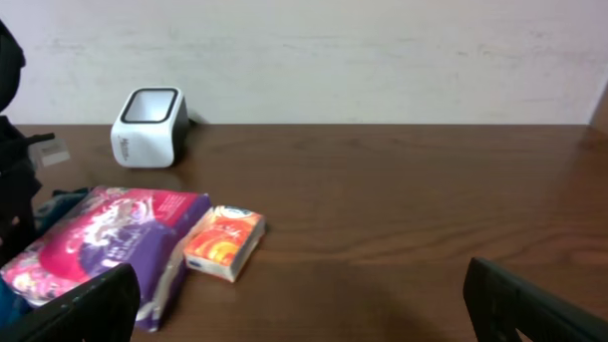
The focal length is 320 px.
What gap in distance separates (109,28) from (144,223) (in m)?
0.407

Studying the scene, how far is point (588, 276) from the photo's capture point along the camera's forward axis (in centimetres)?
30.1

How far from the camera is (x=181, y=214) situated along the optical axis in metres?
0.293

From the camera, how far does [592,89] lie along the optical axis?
22.53 inches

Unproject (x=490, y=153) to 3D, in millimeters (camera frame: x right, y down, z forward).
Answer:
(290, -28, 506)

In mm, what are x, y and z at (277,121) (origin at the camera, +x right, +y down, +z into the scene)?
(-49, -92, 599)

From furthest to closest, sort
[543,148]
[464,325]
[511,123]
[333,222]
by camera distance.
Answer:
[511,123] > [543,148] > [333,222] > [464,325]

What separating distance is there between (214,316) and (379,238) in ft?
0.587

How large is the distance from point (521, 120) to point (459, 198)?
314 millimetres

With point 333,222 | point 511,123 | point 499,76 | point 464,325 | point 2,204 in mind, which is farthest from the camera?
point 511,123

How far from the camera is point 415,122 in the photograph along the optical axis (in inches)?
23.66

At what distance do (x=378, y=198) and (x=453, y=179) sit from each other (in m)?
0.119

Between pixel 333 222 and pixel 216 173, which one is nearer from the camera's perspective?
pixel 333 222

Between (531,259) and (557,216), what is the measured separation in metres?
0.095

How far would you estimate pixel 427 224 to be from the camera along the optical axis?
36.2 cm

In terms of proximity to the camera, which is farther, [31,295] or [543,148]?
[543,148]

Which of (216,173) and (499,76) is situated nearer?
(216,173)

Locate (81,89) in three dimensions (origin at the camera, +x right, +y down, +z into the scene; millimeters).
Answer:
(-397, -145, 562)

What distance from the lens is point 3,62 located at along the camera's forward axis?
0.217 m

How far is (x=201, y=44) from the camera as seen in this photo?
528mm

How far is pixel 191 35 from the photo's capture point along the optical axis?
1.708 ft

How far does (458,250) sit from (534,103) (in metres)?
0.415

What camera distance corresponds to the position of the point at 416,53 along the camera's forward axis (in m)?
0.539
